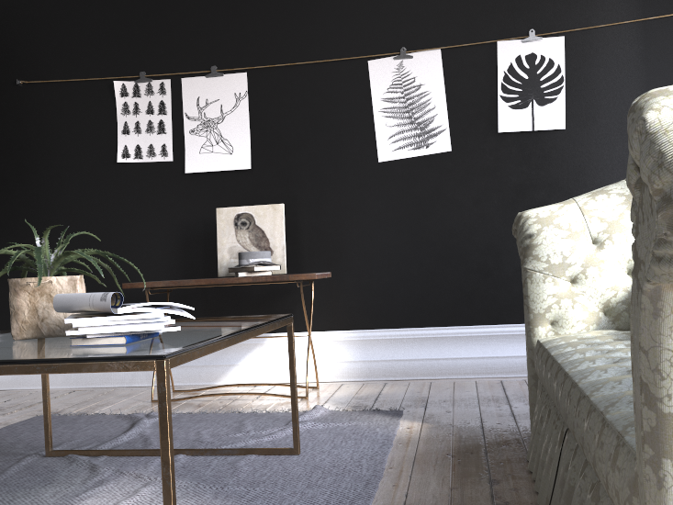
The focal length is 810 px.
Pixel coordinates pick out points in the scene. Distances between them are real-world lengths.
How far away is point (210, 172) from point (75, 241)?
1.08 m

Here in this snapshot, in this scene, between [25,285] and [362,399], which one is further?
[362,399]

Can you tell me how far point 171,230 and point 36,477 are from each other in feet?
8.76

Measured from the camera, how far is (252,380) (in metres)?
5.34

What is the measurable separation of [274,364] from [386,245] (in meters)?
1.07

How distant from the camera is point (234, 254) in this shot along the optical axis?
16.7ft

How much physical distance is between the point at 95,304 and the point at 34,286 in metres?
0.25

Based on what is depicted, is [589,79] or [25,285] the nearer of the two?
[25,285]

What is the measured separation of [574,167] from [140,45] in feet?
9.72

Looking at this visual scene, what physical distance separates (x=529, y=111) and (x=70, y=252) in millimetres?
3458

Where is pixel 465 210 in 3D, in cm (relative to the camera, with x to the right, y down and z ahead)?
(81, -26, 520)

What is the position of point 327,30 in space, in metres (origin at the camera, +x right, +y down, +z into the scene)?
(-0.06, -1.44, 5.34)

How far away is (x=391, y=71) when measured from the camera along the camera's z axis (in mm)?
5272

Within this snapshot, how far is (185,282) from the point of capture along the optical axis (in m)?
4.62

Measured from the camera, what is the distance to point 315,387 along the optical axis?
4969 mm

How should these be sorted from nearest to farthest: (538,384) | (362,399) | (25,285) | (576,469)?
1. (576,469)
2. (25,285)
3. (538,384)
4. (362,399)

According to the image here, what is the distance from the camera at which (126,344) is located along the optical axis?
2.12 meters

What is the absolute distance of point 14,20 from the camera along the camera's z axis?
18.6 feet

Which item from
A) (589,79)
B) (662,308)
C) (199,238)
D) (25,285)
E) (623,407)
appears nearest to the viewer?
(662,308)

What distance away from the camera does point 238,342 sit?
2404 millimetres

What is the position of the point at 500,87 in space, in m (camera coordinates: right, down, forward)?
(1.02, -1.03, 5.16)

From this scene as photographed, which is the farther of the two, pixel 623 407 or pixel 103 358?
pixel 103 358

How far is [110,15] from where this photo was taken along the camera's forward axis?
219 inches
